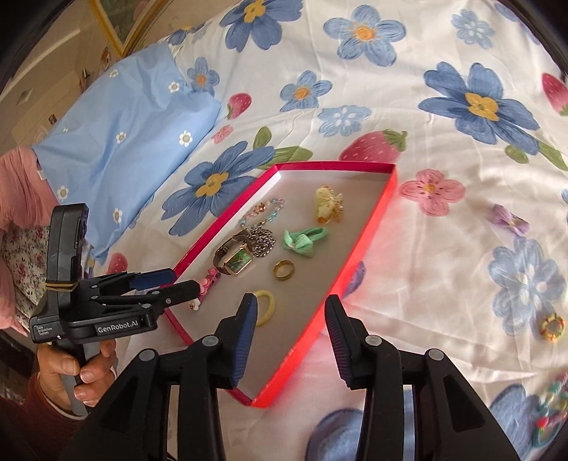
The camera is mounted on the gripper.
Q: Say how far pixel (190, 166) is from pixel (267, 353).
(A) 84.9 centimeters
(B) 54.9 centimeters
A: B
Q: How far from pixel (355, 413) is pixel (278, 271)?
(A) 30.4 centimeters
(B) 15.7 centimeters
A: B
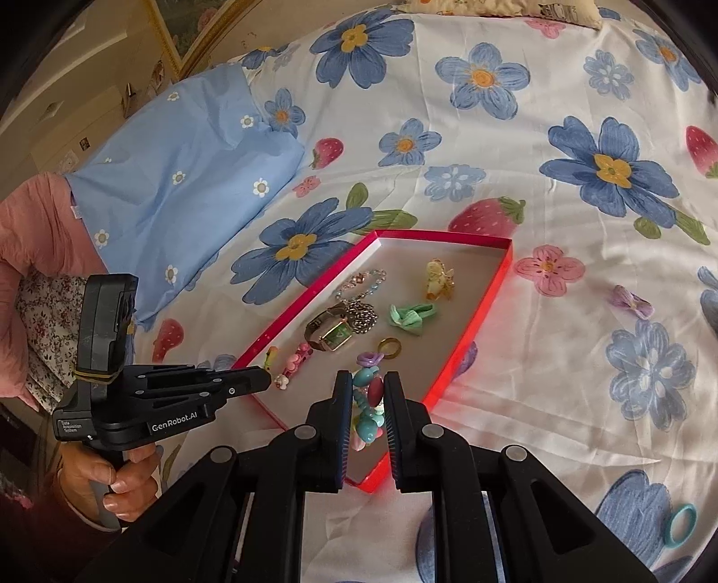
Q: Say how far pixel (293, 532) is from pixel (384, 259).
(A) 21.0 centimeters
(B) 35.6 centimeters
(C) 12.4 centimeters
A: B
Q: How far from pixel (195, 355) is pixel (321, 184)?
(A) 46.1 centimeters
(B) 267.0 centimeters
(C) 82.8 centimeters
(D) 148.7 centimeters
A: A
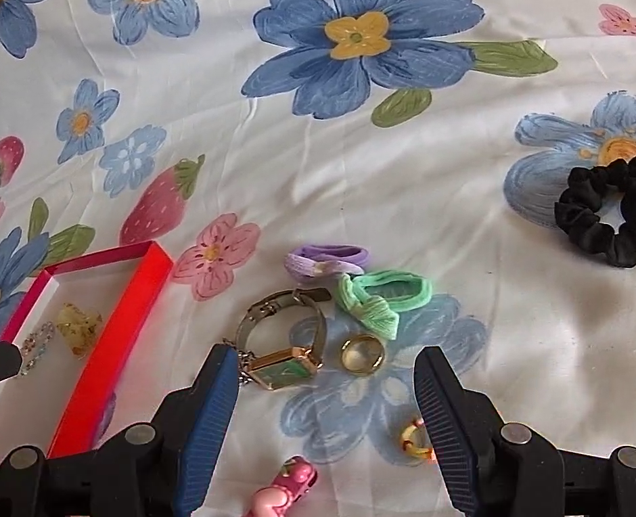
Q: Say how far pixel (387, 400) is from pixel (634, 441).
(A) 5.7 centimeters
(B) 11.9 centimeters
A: B
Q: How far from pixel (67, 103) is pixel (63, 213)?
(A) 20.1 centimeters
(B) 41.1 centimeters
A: A
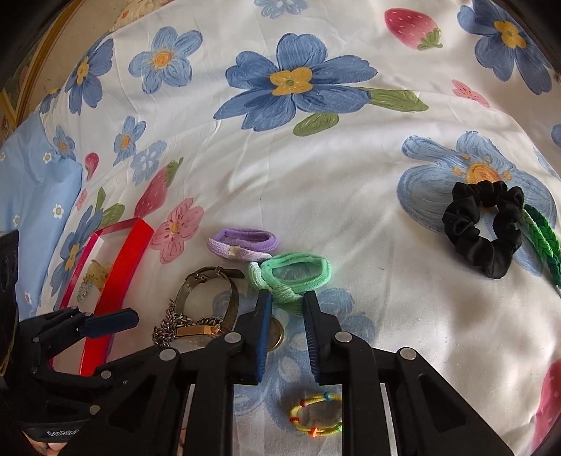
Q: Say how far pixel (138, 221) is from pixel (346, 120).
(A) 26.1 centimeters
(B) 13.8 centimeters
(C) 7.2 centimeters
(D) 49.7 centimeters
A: A
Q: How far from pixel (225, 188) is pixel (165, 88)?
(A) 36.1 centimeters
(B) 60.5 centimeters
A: A
